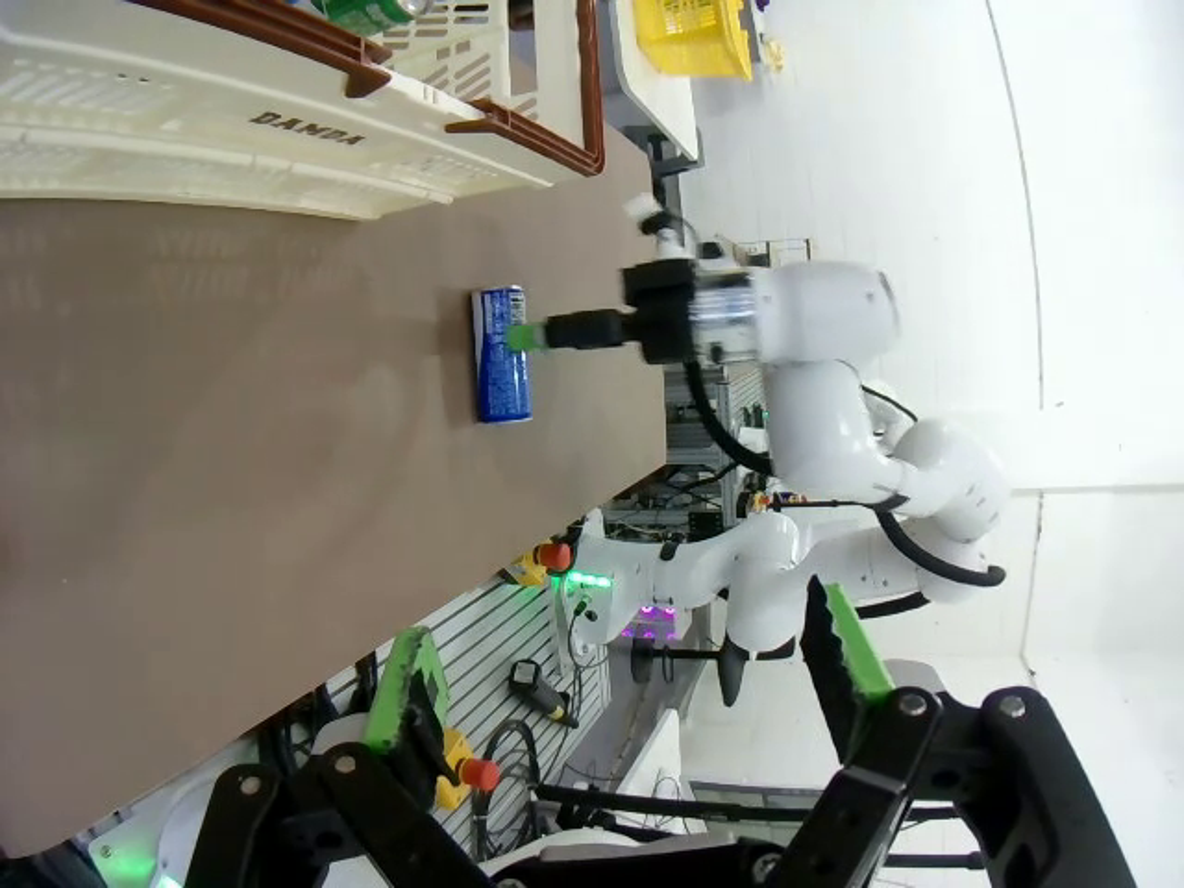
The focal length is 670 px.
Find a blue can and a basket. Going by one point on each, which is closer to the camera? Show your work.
Blue can: pixel (504, 370), depth ≈ 65.3 cm
Basket: pixel (692, 37), depth ≈ 132.3 cm
Comparison: 65.3 < 132.3
Answer: blue can
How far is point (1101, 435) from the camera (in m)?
3.552
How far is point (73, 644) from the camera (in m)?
0.274
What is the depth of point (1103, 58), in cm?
295.7
